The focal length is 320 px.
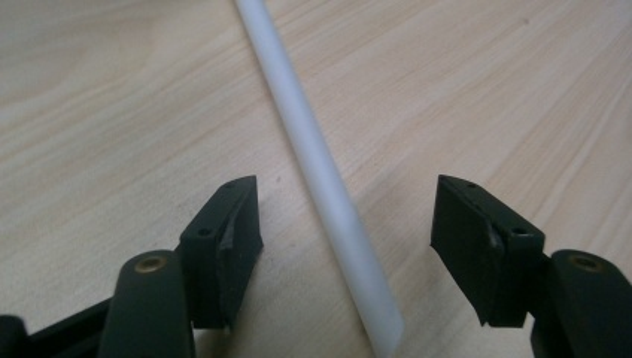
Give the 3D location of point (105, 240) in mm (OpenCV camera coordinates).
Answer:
(-67, 20, 102)

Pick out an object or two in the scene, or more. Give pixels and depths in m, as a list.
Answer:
- tube (321,179): 0.119 m

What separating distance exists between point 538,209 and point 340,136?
9.0cm

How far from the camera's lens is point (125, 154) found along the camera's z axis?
4.52 inches

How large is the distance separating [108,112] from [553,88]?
210 millimetres

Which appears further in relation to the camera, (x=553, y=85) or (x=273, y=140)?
(x=553, y=85)

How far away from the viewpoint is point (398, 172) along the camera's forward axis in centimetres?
13.2

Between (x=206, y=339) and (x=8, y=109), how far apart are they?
10.8 cm

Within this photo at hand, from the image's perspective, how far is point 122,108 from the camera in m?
0.122

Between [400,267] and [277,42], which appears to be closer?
[400,267]

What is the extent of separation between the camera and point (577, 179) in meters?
0.146

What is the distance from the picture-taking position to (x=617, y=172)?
15.3 centimetres

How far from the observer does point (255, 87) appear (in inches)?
5.36

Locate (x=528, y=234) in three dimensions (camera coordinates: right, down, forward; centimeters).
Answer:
(4.3, 1.1, 6.6)

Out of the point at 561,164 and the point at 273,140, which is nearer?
the point at 273,140

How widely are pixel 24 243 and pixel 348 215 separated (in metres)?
0.101

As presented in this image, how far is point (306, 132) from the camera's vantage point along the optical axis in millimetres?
126

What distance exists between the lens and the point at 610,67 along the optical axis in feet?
0.608
